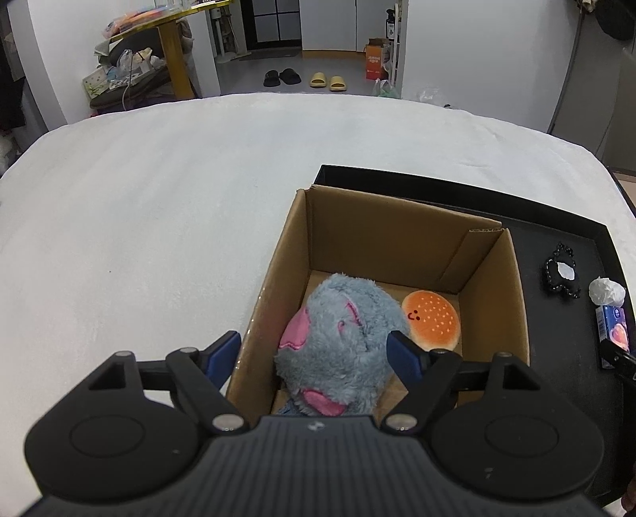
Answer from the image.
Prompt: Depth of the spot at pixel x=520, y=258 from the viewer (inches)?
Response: 10.9 in.

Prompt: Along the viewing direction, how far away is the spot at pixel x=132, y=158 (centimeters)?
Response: 46.2 cm.

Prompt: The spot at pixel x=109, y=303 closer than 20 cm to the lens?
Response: No.

